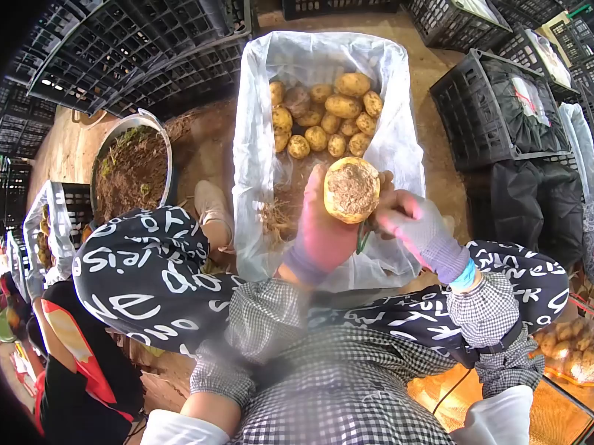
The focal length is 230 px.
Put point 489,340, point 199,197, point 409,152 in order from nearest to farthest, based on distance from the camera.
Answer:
point 489,340 → point 409,152 → point 199,197

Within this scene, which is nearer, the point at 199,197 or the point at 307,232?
the point at 307,232

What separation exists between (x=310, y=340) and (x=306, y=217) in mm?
199

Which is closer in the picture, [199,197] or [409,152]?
[409,152]

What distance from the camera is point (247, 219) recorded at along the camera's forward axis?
39.7cm

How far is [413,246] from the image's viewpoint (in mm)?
240

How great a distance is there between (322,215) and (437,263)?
0.148 meters

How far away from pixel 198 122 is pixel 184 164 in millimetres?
155

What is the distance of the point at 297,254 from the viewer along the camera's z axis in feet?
0.913

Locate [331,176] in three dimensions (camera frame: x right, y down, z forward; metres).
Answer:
(0.037, -0.050, 0.244)

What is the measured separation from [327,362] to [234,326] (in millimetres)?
138

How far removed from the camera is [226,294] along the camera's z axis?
32.1cm

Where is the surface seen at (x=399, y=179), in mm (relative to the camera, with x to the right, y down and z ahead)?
(196, -85, 406)

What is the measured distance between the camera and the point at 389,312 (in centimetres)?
34.9

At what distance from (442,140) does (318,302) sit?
65.7 cm

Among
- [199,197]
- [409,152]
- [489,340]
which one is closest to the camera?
[489,340]

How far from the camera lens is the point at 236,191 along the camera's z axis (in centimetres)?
39.1

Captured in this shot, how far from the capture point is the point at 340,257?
28.7 centimetres

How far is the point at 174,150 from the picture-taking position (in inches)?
27.92

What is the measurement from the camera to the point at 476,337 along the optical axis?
202 millimetres

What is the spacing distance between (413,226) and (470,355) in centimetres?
22.9

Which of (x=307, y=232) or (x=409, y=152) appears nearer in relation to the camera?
(x=307, y=232)

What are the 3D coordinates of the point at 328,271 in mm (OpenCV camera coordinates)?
(39, 63, 285)
